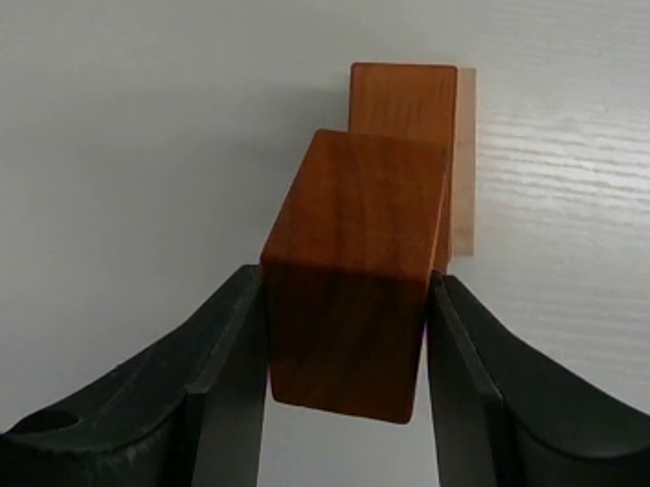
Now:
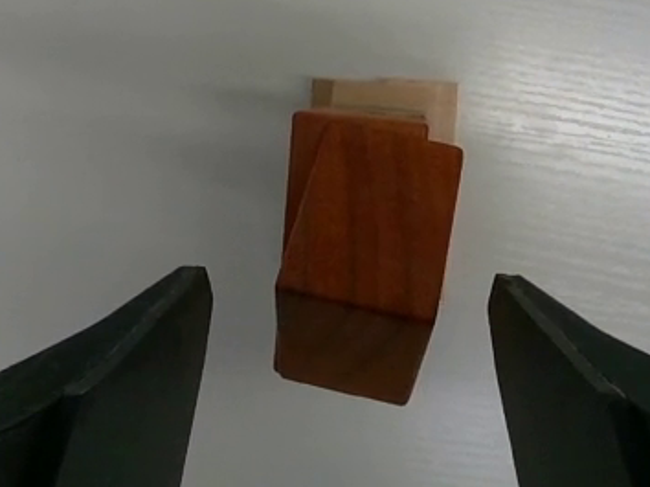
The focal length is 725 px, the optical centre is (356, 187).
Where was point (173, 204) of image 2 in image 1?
[233, 189]
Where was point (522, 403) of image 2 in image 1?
on the gripper
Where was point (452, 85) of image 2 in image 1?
[471, 71]
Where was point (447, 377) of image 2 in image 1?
hidden
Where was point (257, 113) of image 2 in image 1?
[305, 106]
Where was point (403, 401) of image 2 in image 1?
moved
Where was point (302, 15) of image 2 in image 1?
[340, 23]
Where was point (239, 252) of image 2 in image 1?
hidden
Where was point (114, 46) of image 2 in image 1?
[181, 56]
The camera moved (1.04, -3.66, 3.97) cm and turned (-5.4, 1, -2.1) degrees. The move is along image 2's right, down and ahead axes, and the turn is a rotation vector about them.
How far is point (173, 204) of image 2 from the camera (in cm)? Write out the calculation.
Same point in image 1: (233, 189)
Lens distortion: small
Without the rotation = (233, 189) rotated by (5.4, -1, 2.1) degrees = (221, 116)
Disparity in y = 116 - 204 = -88 px
Pixels from centre = 116 - 187 = -71 px
Depth = (focal length * move down - pixels from centre * move ahead) / disparity = (725 * (-3.66) - (-71) * 3.97) / (-88) = (-2653.5 - (-281.87)) / (-88) = -2371.63 / (-88) = 27.0 cm
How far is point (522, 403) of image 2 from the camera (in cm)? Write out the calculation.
Same point in image 1: it moves with the camera, so can't triangulate
Estimated depth: about 12.0 cm
